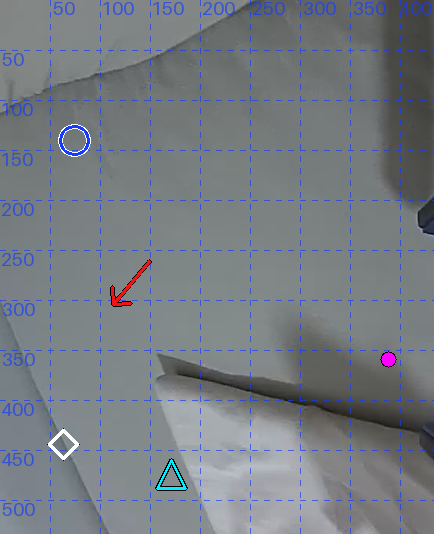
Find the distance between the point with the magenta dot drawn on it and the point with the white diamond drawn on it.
~0.525 m
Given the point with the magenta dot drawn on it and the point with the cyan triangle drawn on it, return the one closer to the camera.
The point with the magenta dot drawn on it
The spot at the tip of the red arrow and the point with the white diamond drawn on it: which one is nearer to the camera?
The spot at the tip of the red arrow
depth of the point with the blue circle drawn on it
~0.399 m
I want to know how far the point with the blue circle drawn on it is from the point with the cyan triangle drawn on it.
~0.293 m
